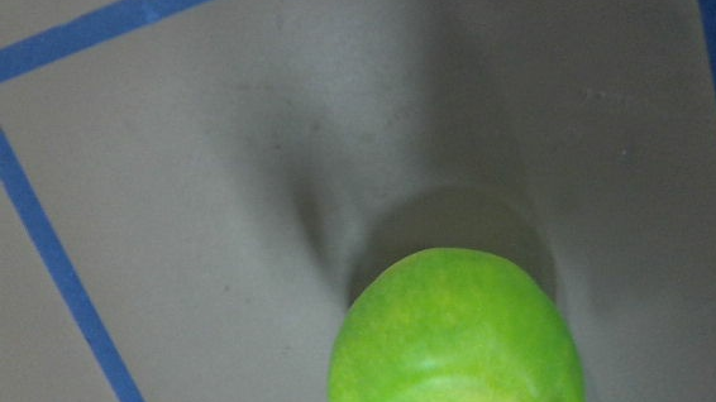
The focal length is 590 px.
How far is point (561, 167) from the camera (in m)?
0.20
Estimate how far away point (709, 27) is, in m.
0.18
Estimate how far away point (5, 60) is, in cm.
19.2
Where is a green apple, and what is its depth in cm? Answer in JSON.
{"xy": [457, 386], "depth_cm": 14.8}
